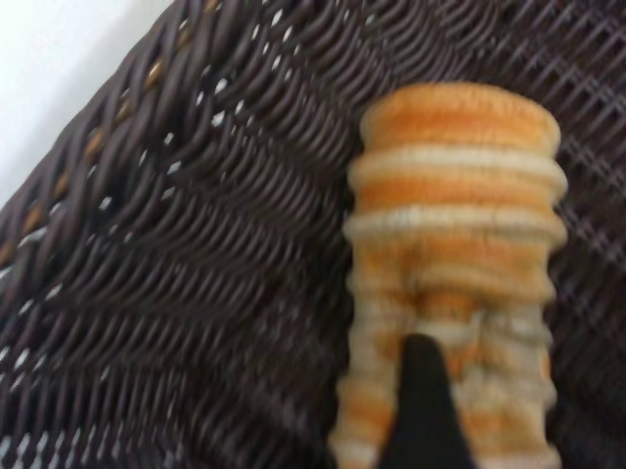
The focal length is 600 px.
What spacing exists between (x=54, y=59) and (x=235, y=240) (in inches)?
4.26

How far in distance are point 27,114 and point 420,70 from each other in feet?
0.520

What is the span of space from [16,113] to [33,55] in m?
0.025

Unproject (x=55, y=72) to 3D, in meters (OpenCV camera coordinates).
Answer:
(-0.108, -0.069, 0.246)

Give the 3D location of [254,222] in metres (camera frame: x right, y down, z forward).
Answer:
(-0.025, -0.007, 0.228)

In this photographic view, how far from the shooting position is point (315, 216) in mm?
233

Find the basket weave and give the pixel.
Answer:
(196, 254)

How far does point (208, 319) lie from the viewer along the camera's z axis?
0.229 m

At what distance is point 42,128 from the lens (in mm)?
244

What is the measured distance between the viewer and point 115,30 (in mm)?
247

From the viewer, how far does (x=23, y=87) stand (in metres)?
0.246

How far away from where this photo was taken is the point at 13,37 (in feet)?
0.814

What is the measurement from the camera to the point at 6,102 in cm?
24.6

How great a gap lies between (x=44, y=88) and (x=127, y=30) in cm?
4.1

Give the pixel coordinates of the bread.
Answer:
(456, 195)

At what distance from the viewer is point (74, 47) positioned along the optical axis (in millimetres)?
247
